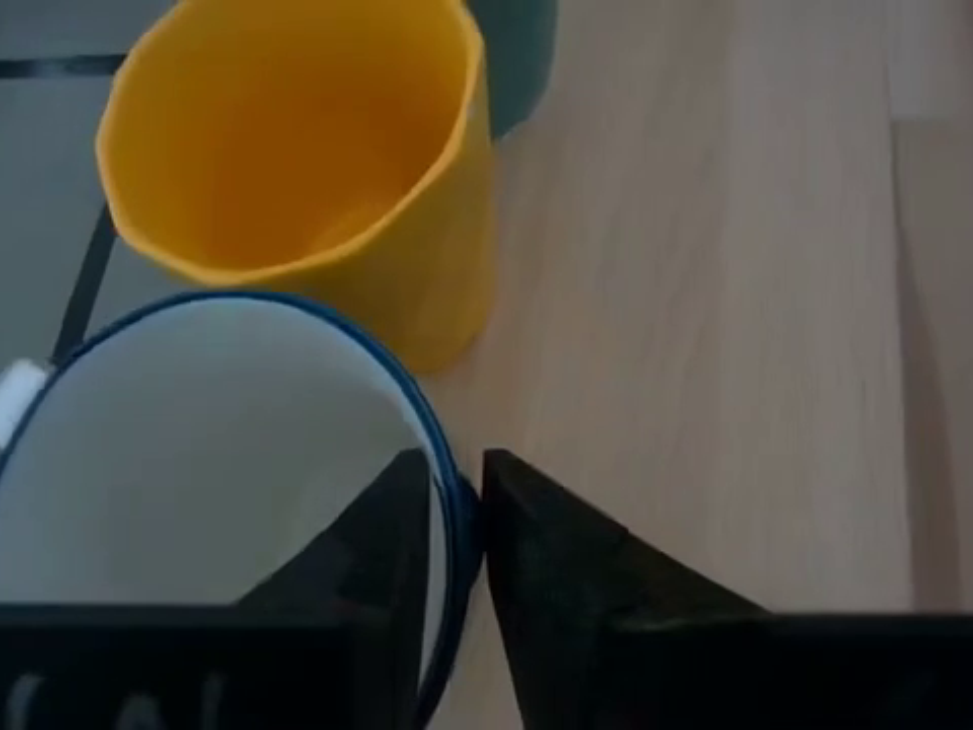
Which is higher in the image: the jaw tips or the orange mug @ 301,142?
the orange mug @ 301,142
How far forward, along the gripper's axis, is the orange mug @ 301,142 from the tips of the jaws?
10.5 cm
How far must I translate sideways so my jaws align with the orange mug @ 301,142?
left 4.1 cm
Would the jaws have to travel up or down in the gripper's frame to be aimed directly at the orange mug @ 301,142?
up
